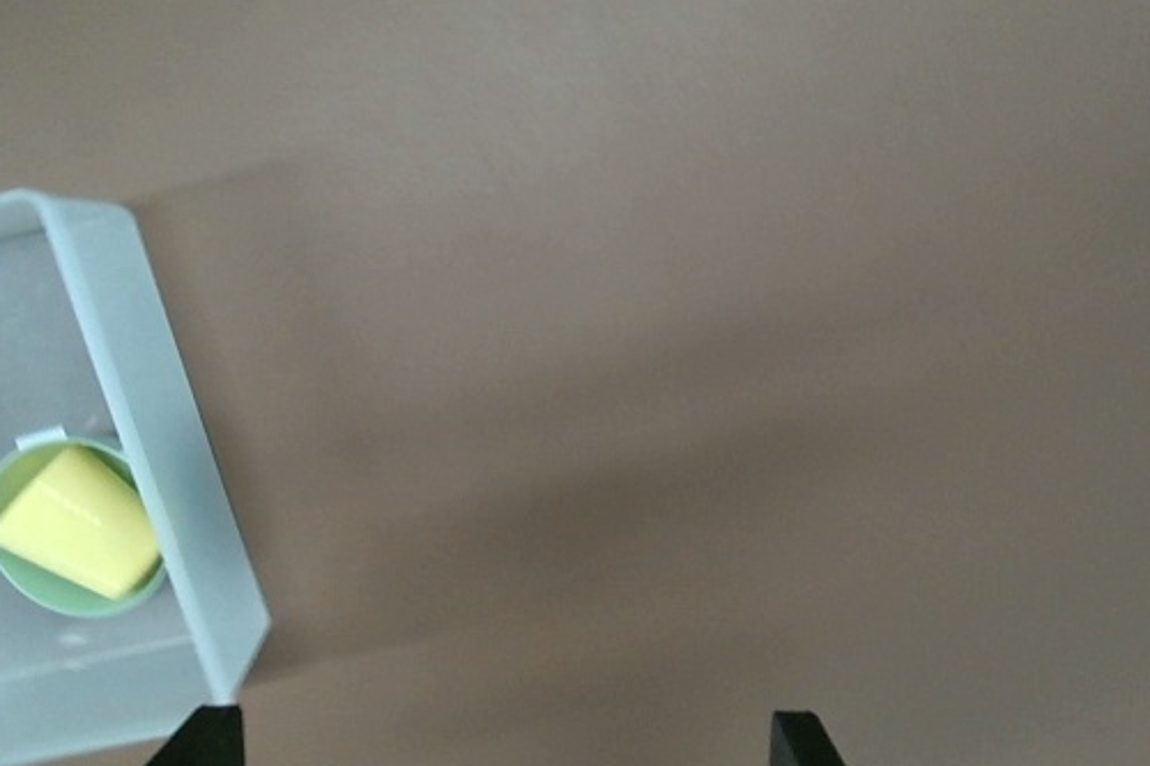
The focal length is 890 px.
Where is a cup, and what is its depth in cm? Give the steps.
Location: (77, 521)
Opposite edges: (32, 442), (103, 615)
Size in the image = sqrt((103 - 32)^2 + (615 - 442)^2) = 187 px
True size ≈ 11.9 cm
Depth = focal length * true size / size in the image = 890 * 11.9 / 187 = 56.6 cm
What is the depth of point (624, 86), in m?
0.532
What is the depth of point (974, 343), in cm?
56.1
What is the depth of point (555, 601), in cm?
60.9
